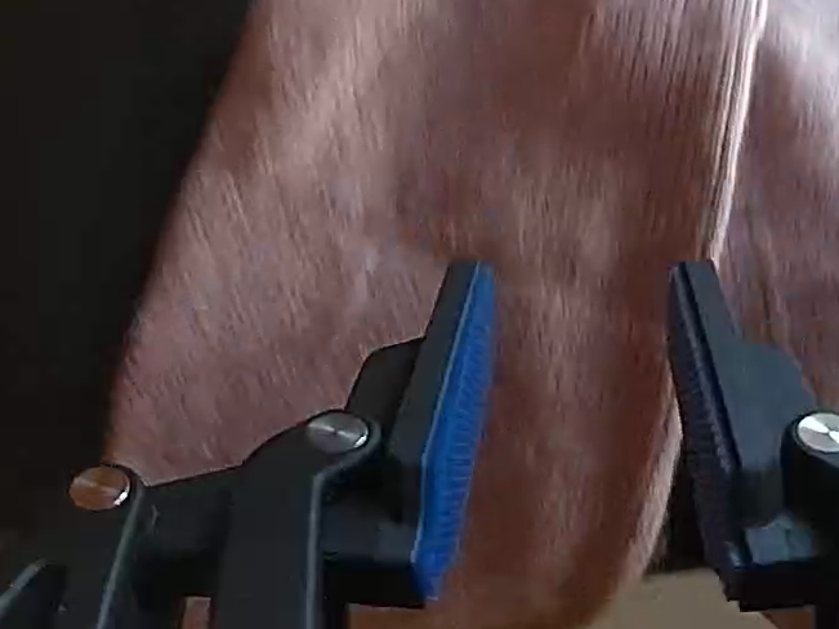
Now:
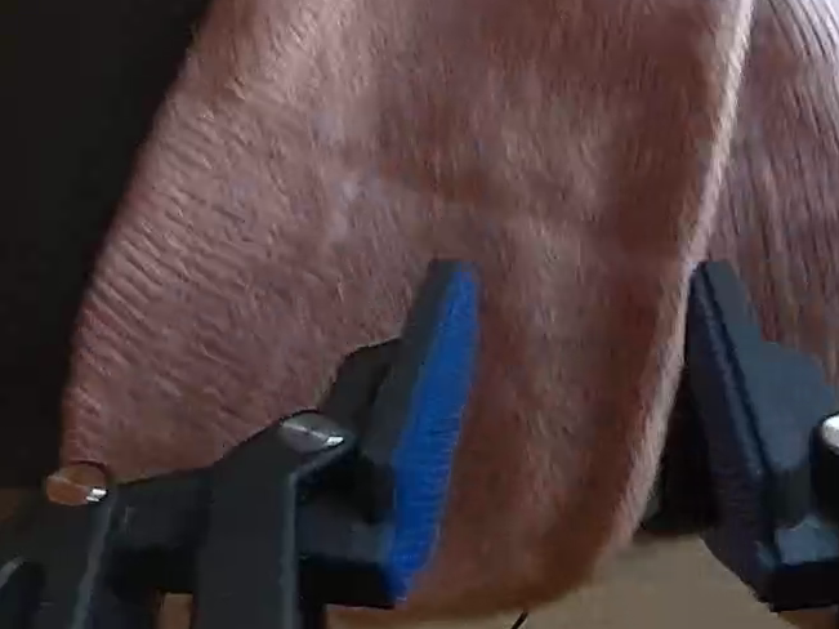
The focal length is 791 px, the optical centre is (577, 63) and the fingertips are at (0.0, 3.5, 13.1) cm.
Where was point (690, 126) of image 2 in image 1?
[692, 193]
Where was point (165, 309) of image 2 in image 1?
[196, 379]
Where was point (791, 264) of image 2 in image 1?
[791, 328]
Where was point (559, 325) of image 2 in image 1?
[572, 388]
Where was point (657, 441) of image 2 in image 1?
[664, 491]
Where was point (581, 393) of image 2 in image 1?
[594, 449]
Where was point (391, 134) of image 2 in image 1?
[407, 203]
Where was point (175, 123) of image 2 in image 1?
[200, 193]
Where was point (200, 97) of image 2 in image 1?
[223, 167]
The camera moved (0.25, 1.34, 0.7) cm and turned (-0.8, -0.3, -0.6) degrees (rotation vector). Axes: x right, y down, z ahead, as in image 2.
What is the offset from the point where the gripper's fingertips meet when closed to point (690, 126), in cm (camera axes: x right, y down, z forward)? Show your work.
Same point in image 1: (692, 193)
Lens distortion: small
With the camera's turn undone = (692, 193) rotated by (0.8, 0.3, 0.6) degrees = (695, 183)
Disparity in y = 183 - 126 = 57 px
Pixels from centre = 183 - 63 = 120 px
Depth = (focal length × move down - pixels from centre × move ahead) / disparity = (791 × 1.34 - 120 × 0.7) / 57 = (1059.94 - 84) / 57 = 975.94 / 57 = 17.1 cm
Right of the camera = (x - centre x) × depth / focal length = (690 - 577) × 17.1 / 791 = 2.4 cm
Down from the camera = (y - centre y) × depth / focal length = (126 - 63) × 17.1 / 791 = 1.4 cm
From the fingertips = (right, down, depth) - fingertips = (2.4, 1.4, 17.1) - (0.0, 3.5, 13.1) = (2.4, -2.1, 4.0) cm
Between the fingers? no
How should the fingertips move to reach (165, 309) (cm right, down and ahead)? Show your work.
Same point in image 1: (196, 379)
Lens distortion: too large to triangulate
Estimated depth ≈ 13.7 cm
Right of the camera ≈ -8.2 cm
Down from the camera ≈ 4.9 cm
From the fingertips = (right, down, depth) - fingertips = (-8.2, 4.9, 13.7) - (0.0, 3.5, 13.1) = (-8.2, 1.4, 0.6) cm
Between the fingers? no
